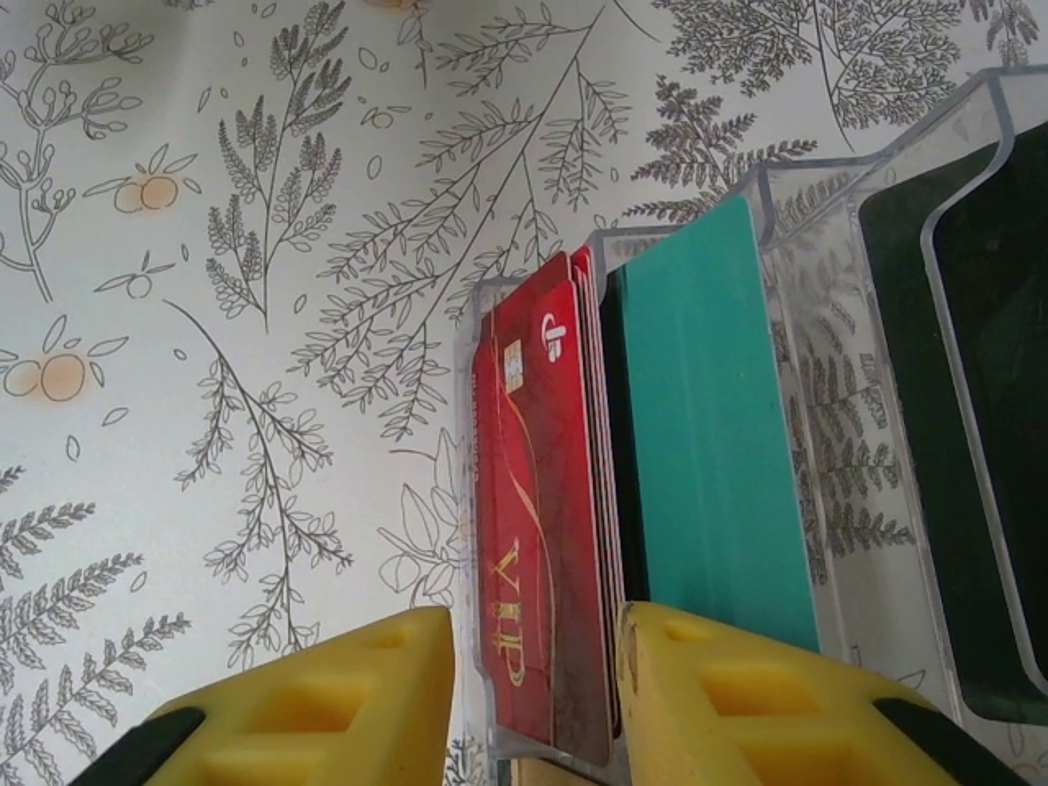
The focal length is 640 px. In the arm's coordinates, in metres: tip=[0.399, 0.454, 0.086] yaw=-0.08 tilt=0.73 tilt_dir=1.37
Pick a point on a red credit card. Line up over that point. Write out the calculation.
Red credit card: at (549, 508)
Where the gripper would land: (517, 622)
Offset right in the image ≈ 0.006 m
Offset up in the image ≈ 0.021 m
Image right, in the arm's axes = (cos(yaw), sin(yaw)) = (cos(-0.08), sin(-0.08)) = (0.997, -0.080)
Image up, in the arm's axes = (-sin(yaw), cos(yaw)) = (0.080, 0.997)
Move = offset right * image right + offset up * image up = 0.006 * (0.997, -0.080) + 0.021 * (0.080, 0.997) = (0.008, 0.020) m
Target = tip + move = (0.399, 0.454) + (0.008, 0.020) = (0.407, 0.474) m
Length of the move = sqrt(0.008^2 + 0.020^2) = 0.022 m
Lined up before the move (within 0.02 m)? 0.022 >= 0.02, so no
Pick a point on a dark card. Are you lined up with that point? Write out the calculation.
Dark card: at (1019, 377)
Where the gripper would land: (517, 622)
Offset right in the image ≈ 0.069 m
Offset up in the image ≈ 0.034 m
Image right, in the arm's axes = (cos(yaw), sin(yaw)) = (cos(-0.08), sin(-0.08)) = (0.997, -0.080)
Image up, in the arm's axes = (-sin(yaw), cos(yaw)) = (0.080, 0.997)
Move = offset right * image right + offset up * image up = 0.069 * (0.997, -0.080) + 0.034 * (0.080, 0.997) = (0.072, 0.028) m
Target = tip + move = (0.399, 0.454) + (0.072, 0.028) = (0.471, 0.482) m
Length of the move = sqrt(0.072^2 + 0.028^2) = 0.077 m
Lined up (within 0.02 m)? 0.077 >= 0.02, so no
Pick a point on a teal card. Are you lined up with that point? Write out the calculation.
Teal card: at (704, 426)
Where the gripper would land: (517, 622)
Offset right in the image ≈ 0.031 m
Offset up in the image ≈ 0.033 m
Image right, in the arm's axes = (cos(yaw), sin(yaw)) = (cos(-0.08), sin(-0.08)) = (0.997, -0.080)
Image up, in the arm's axes = (-sin(yaw), cos(yaw)) = (0.080, 0.997)
Move = offset right * image right + offset up * image up = 0.031 * (0.997, -0.080) + 0.033 * (0.080, 0.997) = (0.034, 0.030) m
Target = tip + move = (0.399, 0.454) + (0.034, 0.030) = (0.433, 0.484) m
Length of the move = sqrt(0.034^2 + 0.030^2) = 0.045 m
Lined up (within 0.02 m)? 0.045 >= 0.02, so no
